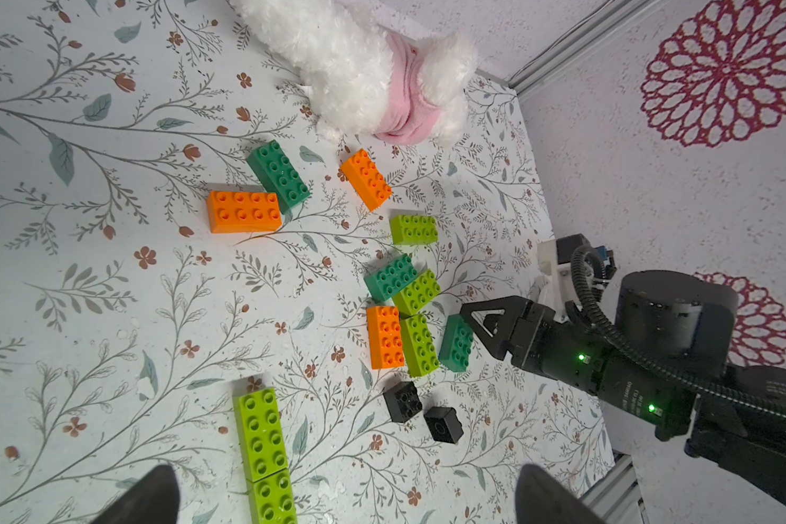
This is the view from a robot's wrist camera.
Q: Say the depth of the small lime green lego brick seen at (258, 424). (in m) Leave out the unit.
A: 0.29
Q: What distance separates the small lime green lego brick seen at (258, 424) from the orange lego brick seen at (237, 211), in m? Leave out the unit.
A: 0.18
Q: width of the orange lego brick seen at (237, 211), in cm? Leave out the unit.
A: 4
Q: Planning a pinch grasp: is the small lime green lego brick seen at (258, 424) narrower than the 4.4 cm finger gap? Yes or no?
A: yes
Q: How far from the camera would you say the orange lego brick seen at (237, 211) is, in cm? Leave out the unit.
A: 32
